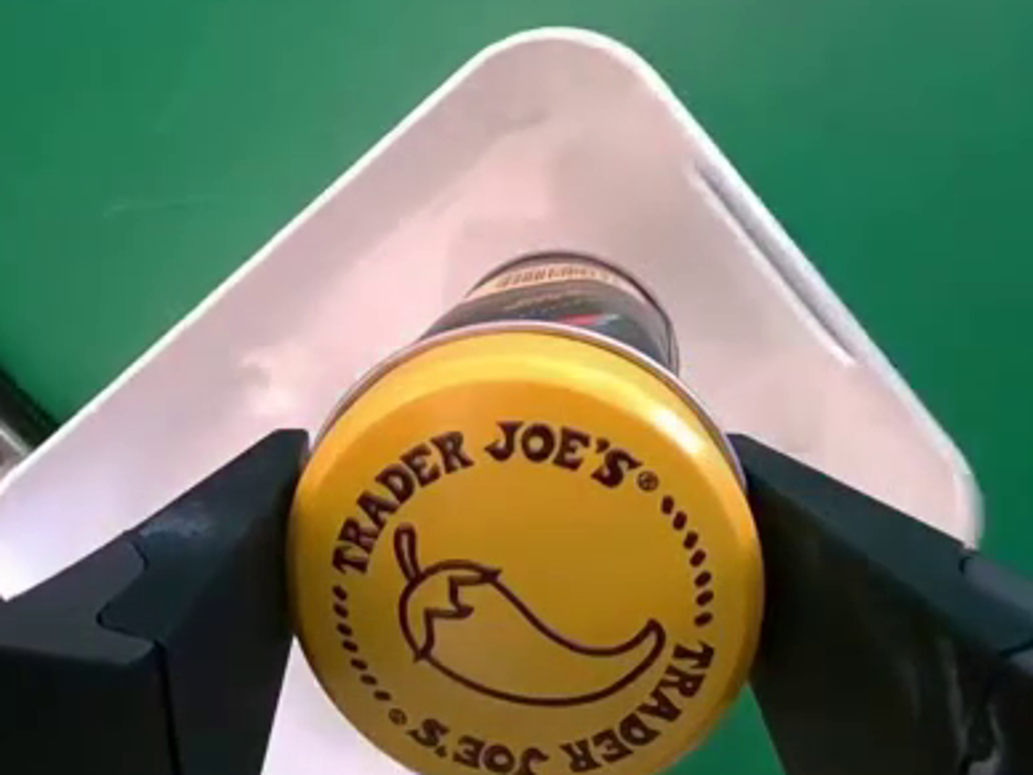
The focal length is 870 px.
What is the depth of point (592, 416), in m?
0.078
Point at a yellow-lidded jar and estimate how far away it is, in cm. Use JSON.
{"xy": [525, 549], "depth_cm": 8.1}
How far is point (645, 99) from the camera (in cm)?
16.9
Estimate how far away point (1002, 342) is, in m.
0.237
